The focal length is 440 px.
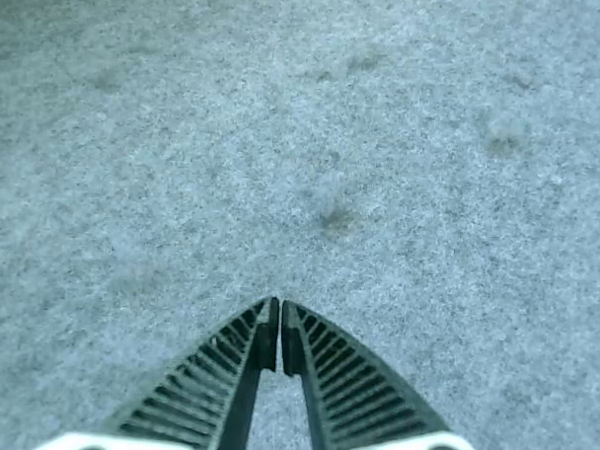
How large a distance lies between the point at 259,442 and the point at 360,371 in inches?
3.37

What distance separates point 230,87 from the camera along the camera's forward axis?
0.258 m

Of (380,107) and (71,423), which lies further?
(380,107)

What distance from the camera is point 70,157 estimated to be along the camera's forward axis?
23.3 cm

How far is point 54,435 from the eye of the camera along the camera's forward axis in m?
0.164

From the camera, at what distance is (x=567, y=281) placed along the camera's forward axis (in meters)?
0.189

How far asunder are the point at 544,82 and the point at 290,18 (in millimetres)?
160

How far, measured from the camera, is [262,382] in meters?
0.172

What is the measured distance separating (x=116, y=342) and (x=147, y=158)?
0.096 m

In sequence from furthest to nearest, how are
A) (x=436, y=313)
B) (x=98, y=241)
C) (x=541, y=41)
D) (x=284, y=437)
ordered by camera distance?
1. (x=541, y=41)
2. (x=98, y=241)
3. (x=436, y=313)
4. (x=284, y=437)

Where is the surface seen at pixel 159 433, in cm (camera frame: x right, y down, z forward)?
(-2.4, 3.6, 7.7)

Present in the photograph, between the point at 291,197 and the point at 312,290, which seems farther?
the point at 291,197

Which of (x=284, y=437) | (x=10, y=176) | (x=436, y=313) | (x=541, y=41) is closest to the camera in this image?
(x=284, y=437)

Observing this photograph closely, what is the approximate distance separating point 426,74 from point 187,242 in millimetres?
167

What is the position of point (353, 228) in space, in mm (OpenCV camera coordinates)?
(25, 2, 206)

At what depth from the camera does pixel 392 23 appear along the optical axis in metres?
0.284

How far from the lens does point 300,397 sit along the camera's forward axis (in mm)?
168

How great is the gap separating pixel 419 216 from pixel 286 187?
6.6 cm

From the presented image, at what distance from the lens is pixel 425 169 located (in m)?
0.222

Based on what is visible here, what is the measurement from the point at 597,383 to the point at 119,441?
173mm

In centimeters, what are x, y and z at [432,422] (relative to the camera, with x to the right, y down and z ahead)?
(2.3, 3.5, 7.8)

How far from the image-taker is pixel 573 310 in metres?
0.182
